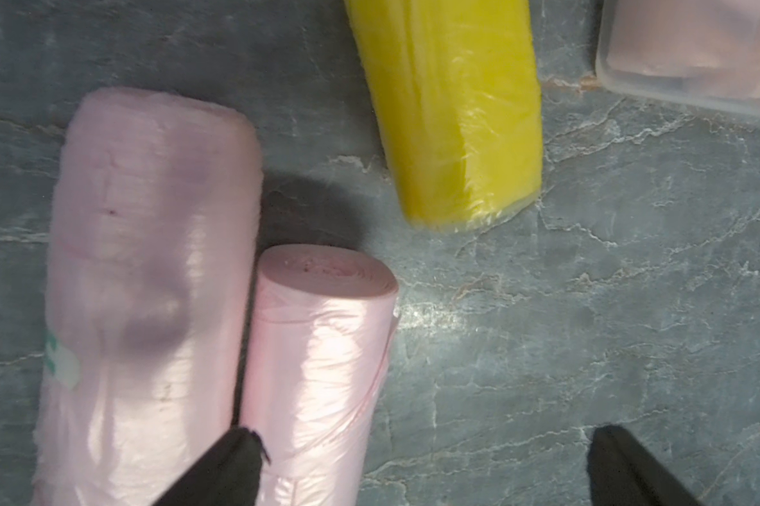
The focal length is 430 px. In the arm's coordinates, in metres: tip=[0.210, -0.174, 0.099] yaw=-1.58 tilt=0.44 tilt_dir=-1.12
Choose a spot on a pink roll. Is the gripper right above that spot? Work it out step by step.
Pink roll: pixel (324, 292)
Where the gripper would land: (359, 336)
Offset right in the image ≈ -0.010 m
Offset up in the image ≈ 0.015 m
Image right, in the arm's axes = (cos(yaw), sin(yaw)) = (cos(-1.58), sin(-1.58)) = (-0.009, -1.000)
Image up, in the arm's axes = (-sin(yaw), cos(yaw)) = (1.000, -0.009)
Move = offset right · image right + offset up · image up = -0.010 · (-0.009, -1.000) + 0.015 · (1.000, -0.009) = (0.015, 0.010) m
Target = tip + move = (0.210, -0.174) + (0.015, 0.010) = (0.225, -0.164) m
Distance to move = √(0.015² + 0.010²) = 0.018 m
Lined up (within 0.02 m)? 0.018 < 0.02, so yes
